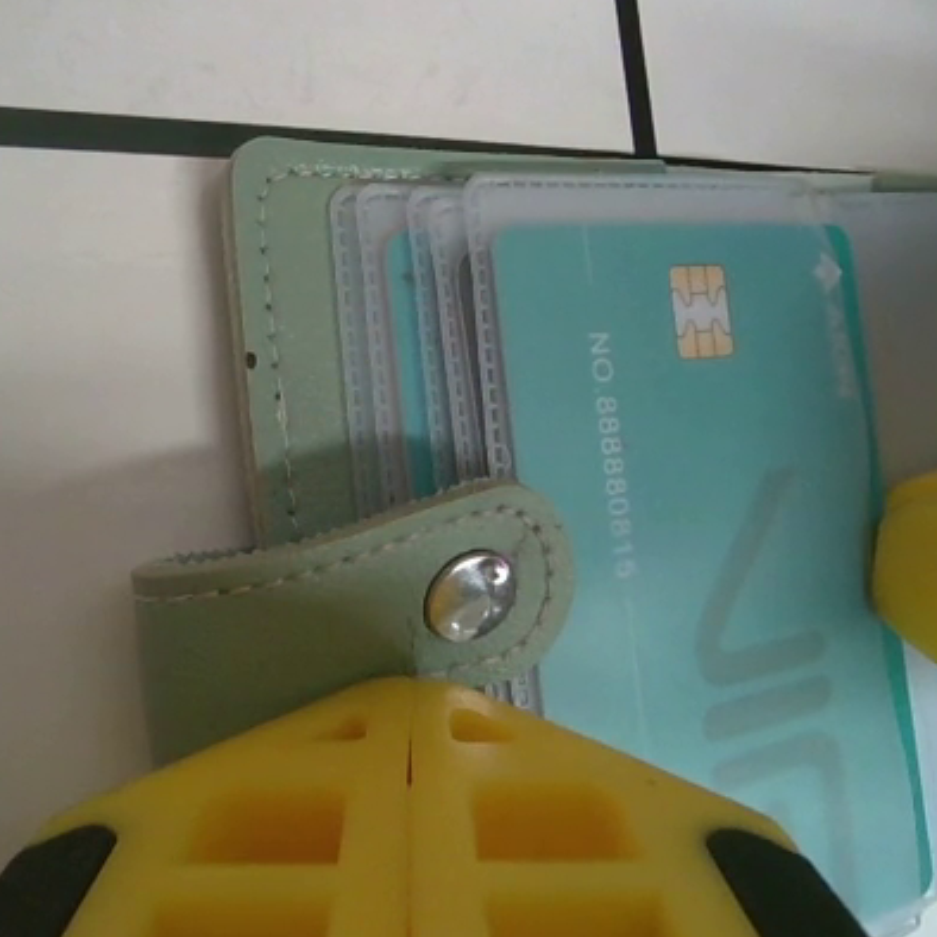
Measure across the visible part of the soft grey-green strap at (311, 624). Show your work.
Actual size: about 4.2 cm
Opposite edges: (141, 666), (571, 560)
Size in pixels = sqrt((571 - 141)^2 + (666 - 560)^2) = 443 px
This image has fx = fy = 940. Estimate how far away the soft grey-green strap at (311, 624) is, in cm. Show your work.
Depth = focal length * actual size / size in pixels = 940 * 4.2 / 443 = 8.9 cm
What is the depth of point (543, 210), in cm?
10.6
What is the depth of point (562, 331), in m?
0.10
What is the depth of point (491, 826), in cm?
7.1
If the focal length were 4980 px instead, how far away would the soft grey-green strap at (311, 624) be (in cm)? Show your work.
Depth = focal length * actual size / size in pixels = 4980 * 4.2 / 443 = 47.2 cm
